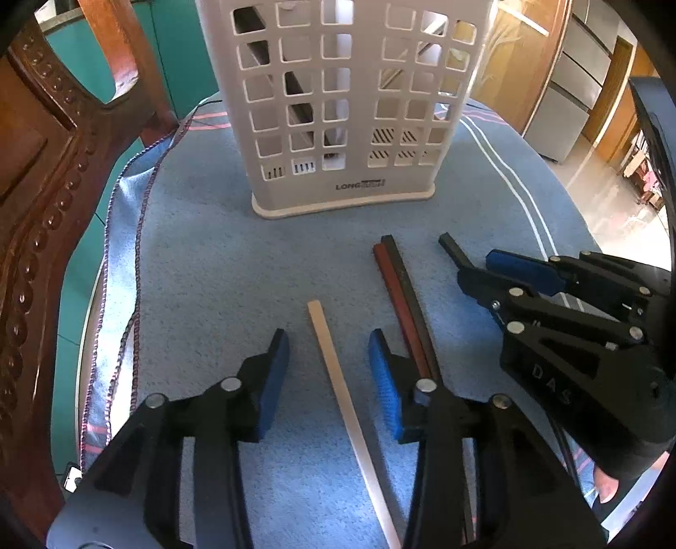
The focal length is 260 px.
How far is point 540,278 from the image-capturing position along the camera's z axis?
106 mm

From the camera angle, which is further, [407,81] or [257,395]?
[407,81]

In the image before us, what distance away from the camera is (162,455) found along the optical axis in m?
0.049

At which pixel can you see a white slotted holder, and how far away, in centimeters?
(338, 106), 10.5 centimeters

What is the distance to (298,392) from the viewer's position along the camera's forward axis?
0.110 metres

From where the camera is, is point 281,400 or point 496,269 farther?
point 496,269

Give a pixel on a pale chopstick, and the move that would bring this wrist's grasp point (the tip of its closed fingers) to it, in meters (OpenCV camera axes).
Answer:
[338, 380], offset (0.005, 0.015, -0.018)

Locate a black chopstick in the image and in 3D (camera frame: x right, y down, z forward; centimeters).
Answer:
[450,247], at (7.6, -1.5, 14.7)

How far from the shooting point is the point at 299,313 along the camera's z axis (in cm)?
12.9

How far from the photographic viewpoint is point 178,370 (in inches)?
4.09

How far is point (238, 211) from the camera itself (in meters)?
0.161

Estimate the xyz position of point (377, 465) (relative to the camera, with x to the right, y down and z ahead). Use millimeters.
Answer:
(22, 87, 92)

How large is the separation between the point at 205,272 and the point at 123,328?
0.069 m

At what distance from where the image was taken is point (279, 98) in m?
0.095

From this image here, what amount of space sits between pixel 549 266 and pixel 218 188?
211 mm

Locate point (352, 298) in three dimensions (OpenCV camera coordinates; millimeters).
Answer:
(13, 14, 134)

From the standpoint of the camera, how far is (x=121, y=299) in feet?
0.430

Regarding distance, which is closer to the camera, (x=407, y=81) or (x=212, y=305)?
(x=407, y=81)

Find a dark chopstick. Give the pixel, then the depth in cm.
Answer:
(408, 287), 13.4 cm

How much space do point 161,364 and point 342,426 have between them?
9.1 cm

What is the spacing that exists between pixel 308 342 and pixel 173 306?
0.073m

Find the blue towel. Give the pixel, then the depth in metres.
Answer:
(203, 275), 0.132 metres
